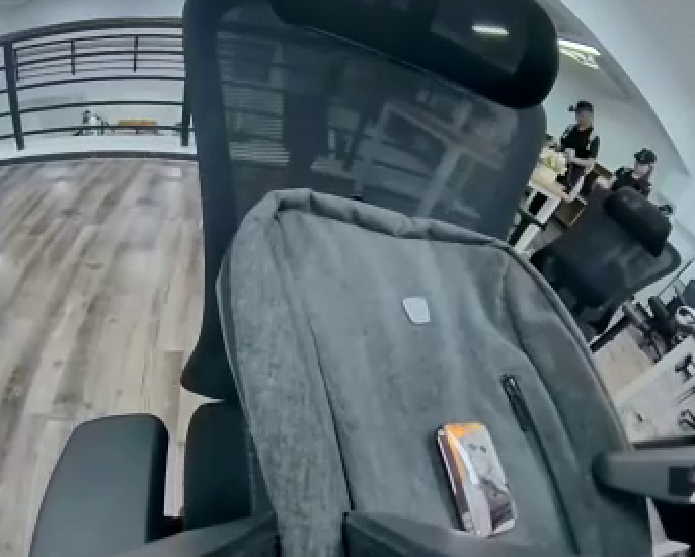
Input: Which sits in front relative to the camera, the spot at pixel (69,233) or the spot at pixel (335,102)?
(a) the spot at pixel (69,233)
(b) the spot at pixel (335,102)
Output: (b)
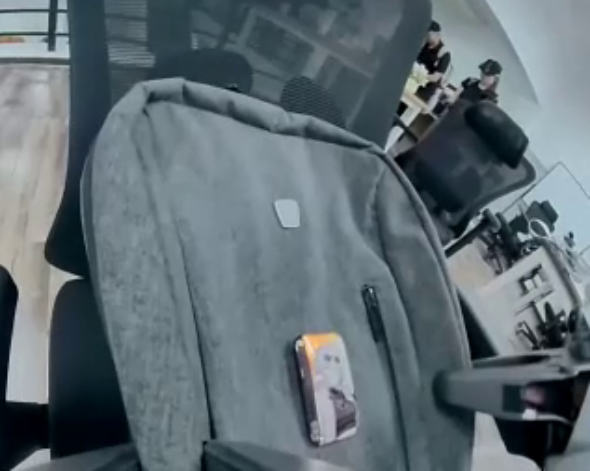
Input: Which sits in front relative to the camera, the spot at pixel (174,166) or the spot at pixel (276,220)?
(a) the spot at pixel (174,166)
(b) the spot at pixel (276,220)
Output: (a)
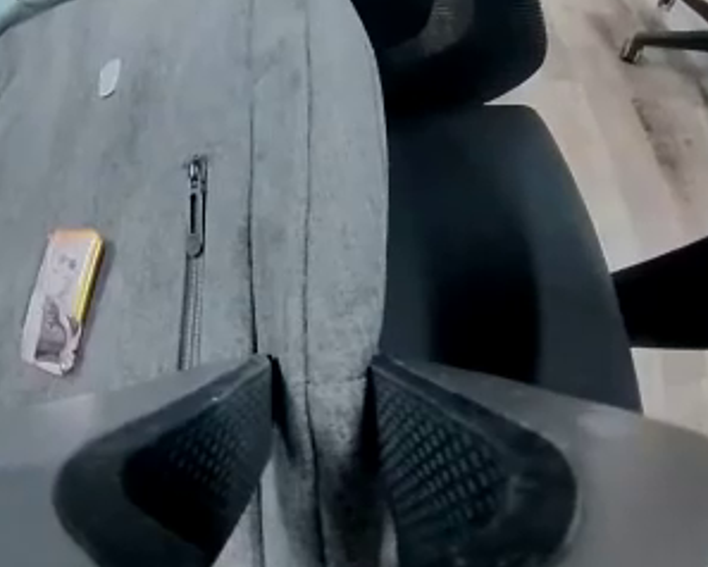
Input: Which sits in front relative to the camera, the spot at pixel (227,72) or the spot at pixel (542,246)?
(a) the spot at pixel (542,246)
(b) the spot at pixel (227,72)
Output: (b)
